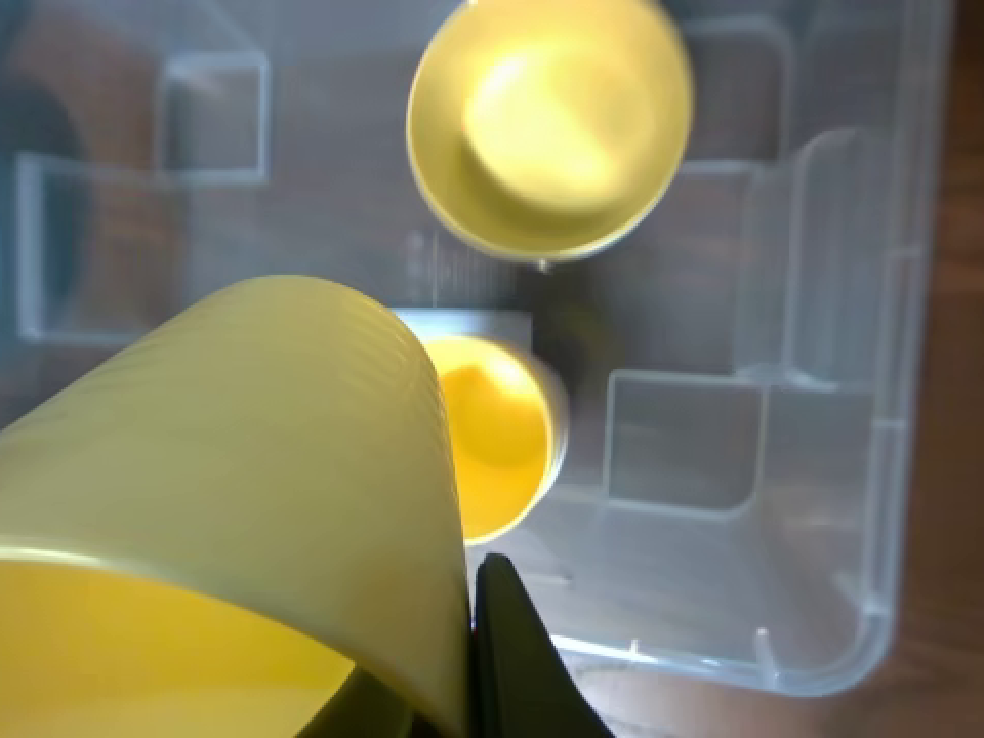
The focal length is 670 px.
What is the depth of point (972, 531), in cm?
30.4
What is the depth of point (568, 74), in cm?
27.1
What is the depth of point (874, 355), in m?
0.310
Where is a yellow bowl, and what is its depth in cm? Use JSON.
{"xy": [550, 109], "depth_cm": 27.5}
